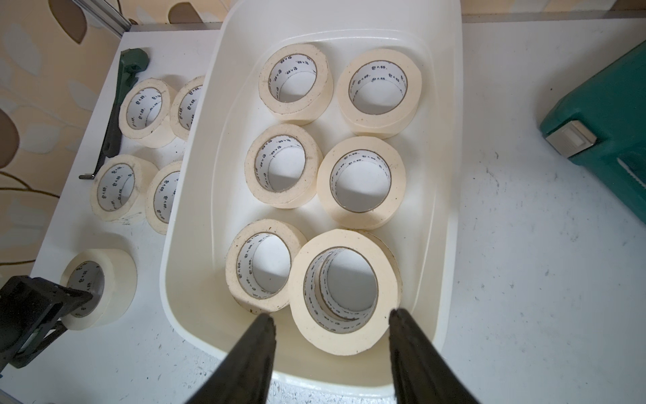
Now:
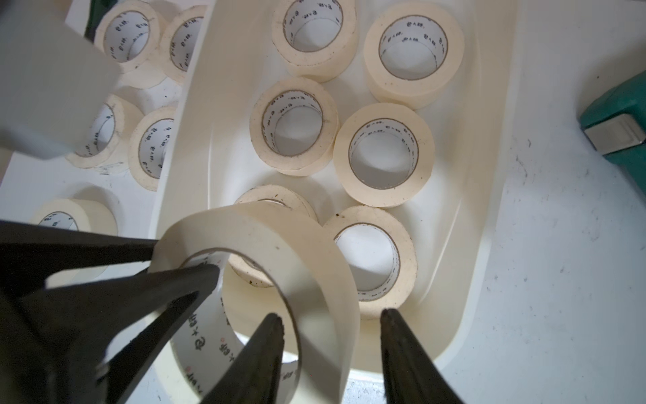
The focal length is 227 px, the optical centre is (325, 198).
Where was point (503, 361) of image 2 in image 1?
[502, 372]
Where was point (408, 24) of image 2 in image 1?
[373, 68]
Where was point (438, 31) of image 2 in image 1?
[398, 70]
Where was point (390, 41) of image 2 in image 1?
[360, 83]
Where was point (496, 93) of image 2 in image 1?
[447, 118]
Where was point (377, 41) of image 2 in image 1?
[346, 85]
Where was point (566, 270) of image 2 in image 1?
[551, 273]
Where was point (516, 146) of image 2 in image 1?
[484, 160]
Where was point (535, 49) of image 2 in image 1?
[489, 72]
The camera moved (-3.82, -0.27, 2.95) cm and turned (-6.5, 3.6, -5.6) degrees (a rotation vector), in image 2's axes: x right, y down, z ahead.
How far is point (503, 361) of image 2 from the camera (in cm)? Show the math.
In image 1: (502, 372)
Lens distortion: small, but non-square pixels can throw off triangulation
Depth by eye ≈ 26.0 cm
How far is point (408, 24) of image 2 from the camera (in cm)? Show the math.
In image 1: (373, 68)
Lens distortion: small, but non-square pixels can throw off triangulation
Depth by eye ≈ 29.1 cm
